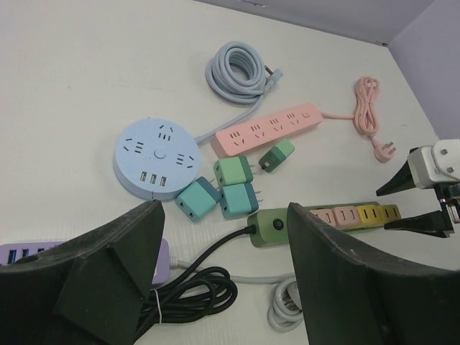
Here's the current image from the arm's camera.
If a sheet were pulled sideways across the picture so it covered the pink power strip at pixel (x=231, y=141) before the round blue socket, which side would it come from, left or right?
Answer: right
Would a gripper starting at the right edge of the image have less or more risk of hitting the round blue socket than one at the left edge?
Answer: less
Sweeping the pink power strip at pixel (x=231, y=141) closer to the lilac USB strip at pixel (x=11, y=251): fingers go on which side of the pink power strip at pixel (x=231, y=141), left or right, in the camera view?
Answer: right
